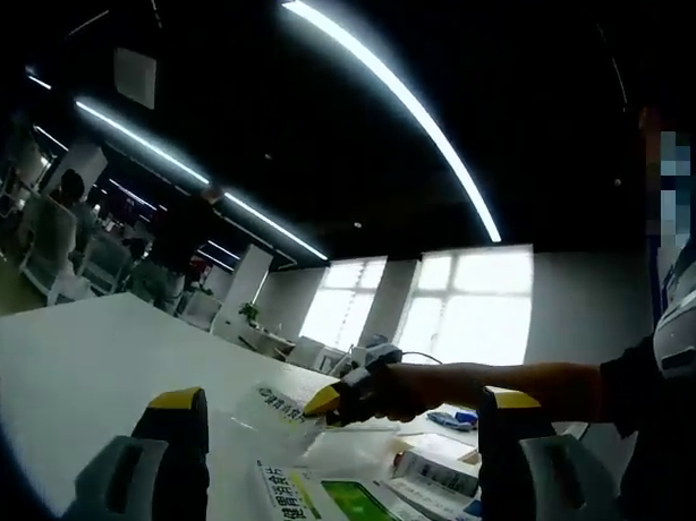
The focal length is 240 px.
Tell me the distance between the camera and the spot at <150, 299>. 1.35 metres
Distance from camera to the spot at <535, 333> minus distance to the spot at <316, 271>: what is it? -3.71 metres
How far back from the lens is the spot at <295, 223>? 4.44 metres
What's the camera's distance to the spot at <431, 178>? 2.49 metres
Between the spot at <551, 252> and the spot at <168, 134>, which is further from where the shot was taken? The spot at <168, 134>
